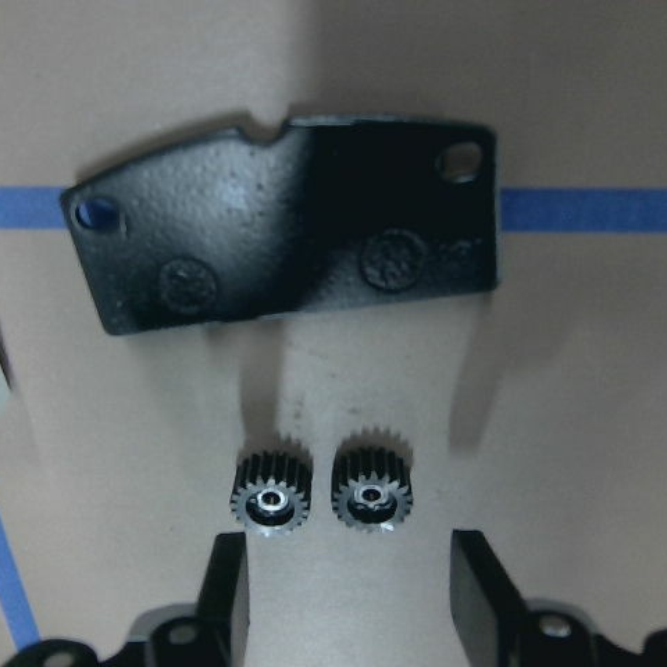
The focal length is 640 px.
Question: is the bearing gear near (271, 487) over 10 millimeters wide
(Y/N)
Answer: Y

